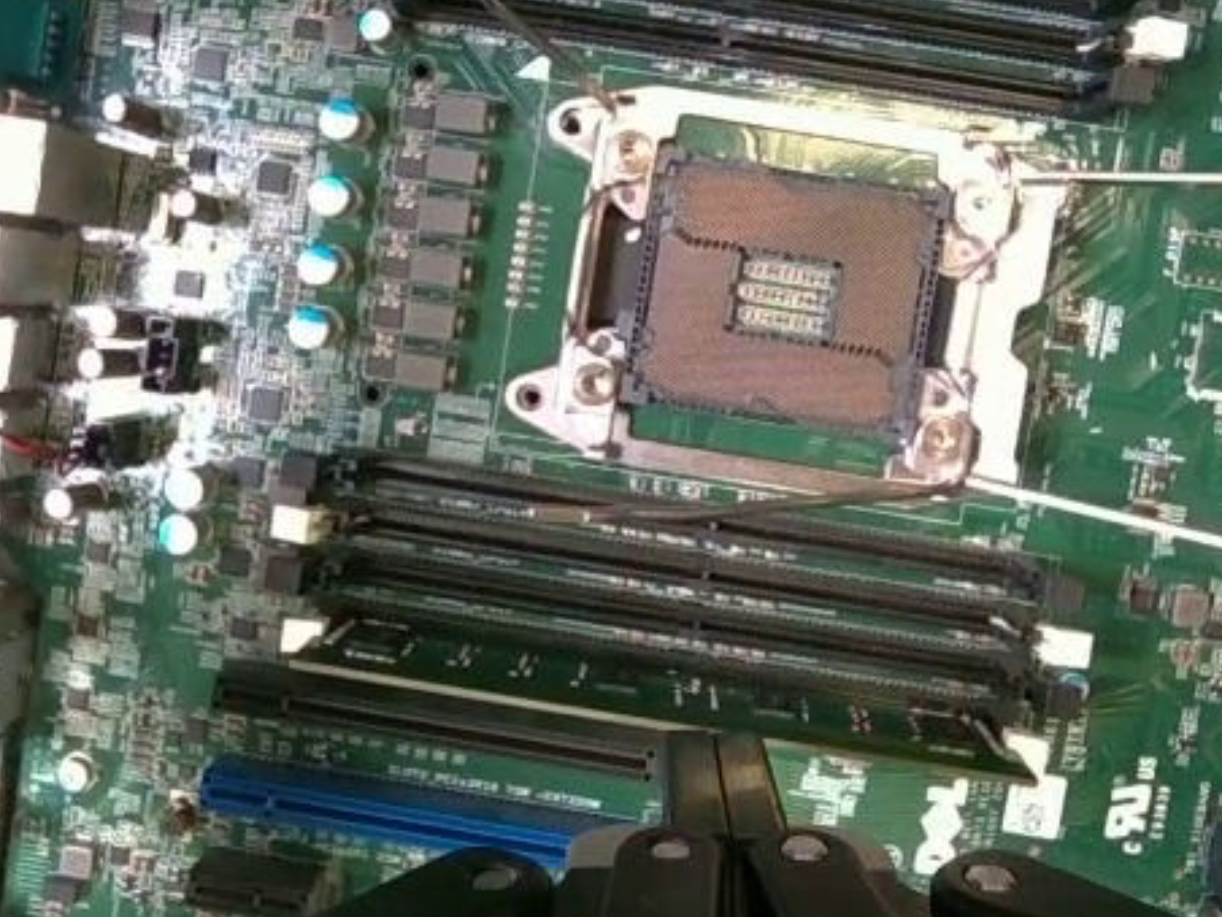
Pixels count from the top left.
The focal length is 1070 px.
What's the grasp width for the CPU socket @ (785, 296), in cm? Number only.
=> 6
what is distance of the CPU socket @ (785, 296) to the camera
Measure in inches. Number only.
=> 9
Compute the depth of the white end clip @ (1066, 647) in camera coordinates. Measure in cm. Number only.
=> 20
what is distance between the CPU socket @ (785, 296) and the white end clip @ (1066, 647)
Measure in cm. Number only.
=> 9
